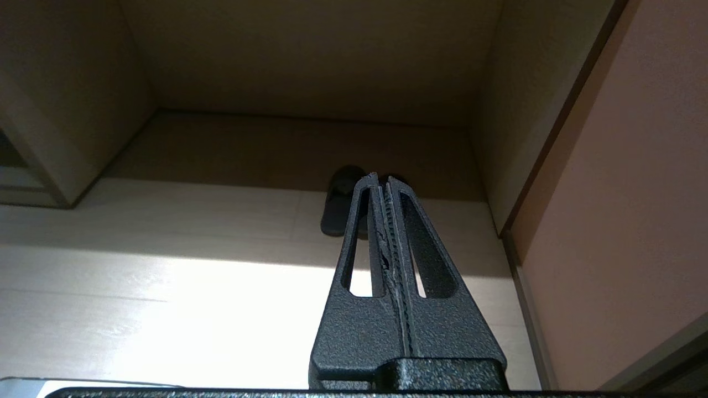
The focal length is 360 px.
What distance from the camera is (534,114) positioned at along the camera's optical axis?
0.795 meters

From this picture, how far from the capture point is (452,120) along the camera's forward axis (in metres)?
1.293

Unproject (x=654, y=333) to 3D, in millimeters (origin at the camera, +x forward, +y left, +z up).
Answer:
(453, -385, -169)

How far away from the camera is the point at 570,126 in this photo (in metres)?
0.672

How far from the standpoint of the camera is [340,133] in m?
1.258

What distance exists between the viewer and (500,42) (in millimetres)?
1023

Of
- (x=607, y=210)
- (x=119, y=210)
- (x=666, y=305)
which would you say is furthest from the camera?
(x=119, y=210)

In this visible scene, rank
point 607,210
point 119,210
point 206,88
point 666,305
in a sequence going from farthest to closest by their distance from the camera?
point 206,88
point 119,210
point 607,210
point 666,305

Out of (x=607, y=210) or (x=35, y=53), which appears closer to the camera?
(x=607, y=210)

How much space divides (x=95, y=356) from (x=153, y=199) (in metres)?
0.441

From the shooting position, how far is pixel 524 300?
2.595ft

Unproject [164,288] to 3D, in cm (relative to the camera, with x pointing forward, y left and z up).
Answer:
(82.1, 43.9, -20.0)

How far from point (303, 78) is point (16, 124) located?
2.505ft

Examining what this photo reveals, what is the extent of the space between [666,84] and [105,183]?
4.239 feet

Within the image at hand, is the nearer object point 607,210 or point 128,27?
point 607,210

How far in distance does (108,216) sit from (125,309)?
0.313 metres

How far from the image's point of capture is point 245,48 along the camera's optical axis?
1.159 meters

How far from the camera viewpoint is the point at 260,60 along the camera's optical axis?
3.878 feet

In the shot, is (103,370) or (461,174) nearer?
(103,370)

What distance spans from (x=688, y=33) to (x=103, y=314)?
3.646ft

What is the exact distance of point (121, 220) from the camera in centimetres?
95.5

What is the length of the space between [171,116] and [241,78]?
0.311m

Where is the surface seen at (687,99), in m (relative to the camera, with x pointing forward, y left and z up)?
(0.428, -0.404, 0.124)
